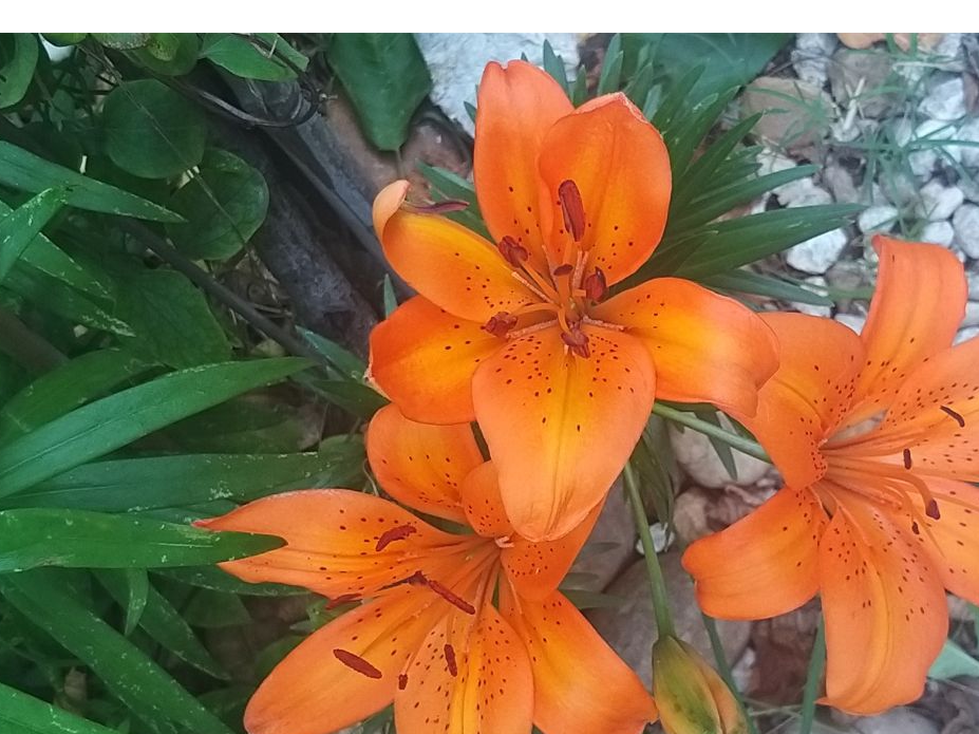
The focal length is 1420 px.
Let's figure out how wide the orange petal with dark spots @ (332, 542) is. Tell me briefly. roughly 3.5 cm
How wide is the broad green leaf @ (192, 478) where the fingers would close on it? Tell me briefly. Something like 1.6 cm.
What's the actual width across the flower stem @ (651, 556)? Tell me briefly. Maybe 0.3 cm.
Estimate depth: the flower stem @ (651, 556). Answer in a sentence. It's about 46.9 cm away.
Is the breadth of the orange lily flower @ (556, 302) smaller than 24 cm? Yes.
